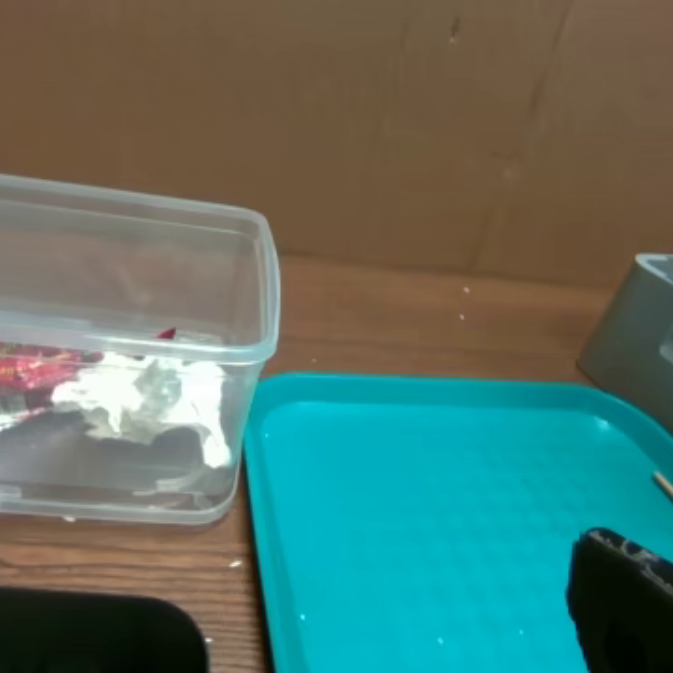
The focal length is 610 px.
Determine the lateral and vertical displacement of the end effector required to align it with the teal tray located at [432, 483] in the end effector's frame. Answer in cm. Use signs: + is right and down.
9.0, 16.5
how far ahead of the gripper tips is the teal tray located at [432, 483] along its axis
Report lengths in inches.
8.5
